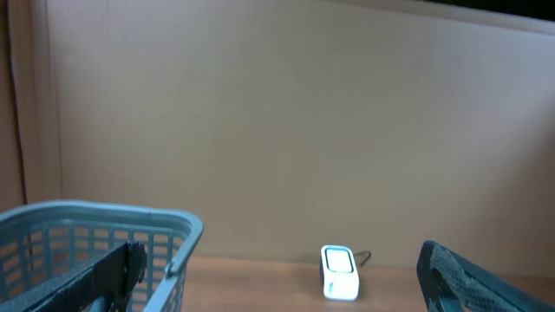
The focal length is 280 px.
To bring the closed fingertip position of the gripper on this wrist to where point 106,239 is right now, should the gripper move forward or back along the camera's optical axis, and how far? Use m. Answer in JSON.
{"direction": "forward", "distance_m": 0.391}

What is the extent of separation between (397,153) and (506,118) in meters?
0.328

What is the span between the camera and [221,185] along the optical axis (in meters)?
0.821

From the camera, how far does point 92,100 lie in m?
0.760

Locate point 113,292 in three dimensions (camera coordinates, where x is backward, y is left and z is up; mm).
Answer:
(-83, 49, -41)

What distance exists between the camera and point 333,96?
0.778 m

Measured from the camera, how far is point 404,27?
745 mm

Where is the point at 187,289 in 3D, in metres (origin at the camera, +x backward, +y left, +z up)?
(-0.706, 0.228, -0.337)

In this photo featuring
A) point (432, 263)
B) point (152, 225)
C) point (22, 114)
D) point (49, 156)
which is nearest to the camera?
point (432, 263)

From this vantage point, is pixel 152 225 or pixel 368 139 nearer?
pixel 152 225

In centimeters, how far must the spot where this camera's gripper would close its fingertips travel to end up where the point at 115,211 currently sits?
48.2

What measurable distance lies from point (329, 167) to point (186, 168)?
0.413 m

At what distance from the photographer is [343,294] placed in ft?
2.334

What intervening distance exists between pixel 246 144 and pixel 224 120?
9.2cm

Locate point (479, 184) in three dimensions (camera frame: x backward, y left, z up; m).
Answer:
(-0.837, -0.605, -0.083)

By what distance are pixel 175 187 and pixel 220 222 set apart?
16.7 cm

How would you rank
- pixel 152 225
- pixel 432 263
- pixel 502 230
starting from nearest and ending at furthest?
pixel 432 263 → pixel 152 225 → pixel 502 230

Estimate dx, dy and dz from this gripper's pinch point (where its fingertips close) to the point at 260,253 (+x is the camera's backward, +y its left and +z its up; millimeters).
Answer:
(-772, 53, -265)

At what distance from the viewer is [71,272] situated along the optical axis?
7.1 centimetres

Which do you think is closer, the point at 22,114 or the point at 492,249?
the point at 22,114

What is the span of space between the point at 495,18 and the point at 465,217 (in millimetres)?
570

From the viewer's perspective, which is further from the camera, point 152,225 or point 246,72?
point 246,72

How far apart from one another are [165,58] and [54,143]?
381 millimetres

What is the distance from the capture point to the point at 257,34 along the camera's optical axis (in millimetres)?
738

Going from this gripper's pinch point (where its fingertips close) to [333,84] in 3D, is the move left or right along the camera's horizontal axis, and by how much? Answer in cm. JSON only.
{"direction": "right", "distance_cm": 15.3}

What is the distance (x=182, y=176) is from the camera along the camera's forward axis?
812 mm

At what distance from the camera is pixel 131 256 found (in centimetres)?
9.2
